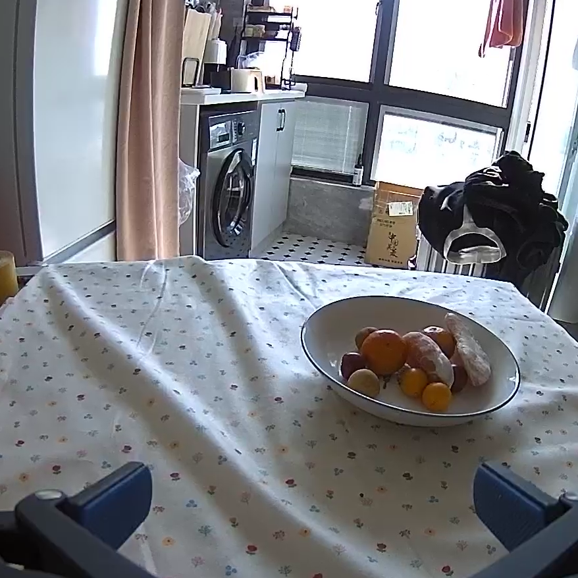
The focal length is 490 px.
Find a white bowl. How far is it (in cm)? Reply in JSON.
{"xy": [328, 330], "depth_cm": 48.5}
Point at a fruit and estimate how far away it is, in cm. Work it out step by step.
Position in the image: (384, 348)
Edge pixels: (367, 335), (400, 367)
Apparent size = √((400 − 367)² + (367 − 335)²) = 46 px
Real size ≈ 4.3 cm
Distance from the camera = focal length × real size ÷ apparent size = 490 × 4.3 ÷ 46 = 45.8 cm
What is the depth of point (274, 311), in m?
0.564
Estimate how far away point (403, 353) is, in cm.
45.2
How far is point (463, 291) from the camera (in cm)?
68.6
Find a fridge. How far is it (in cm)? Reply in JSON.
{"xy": [14, 12], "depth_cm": 70.5}
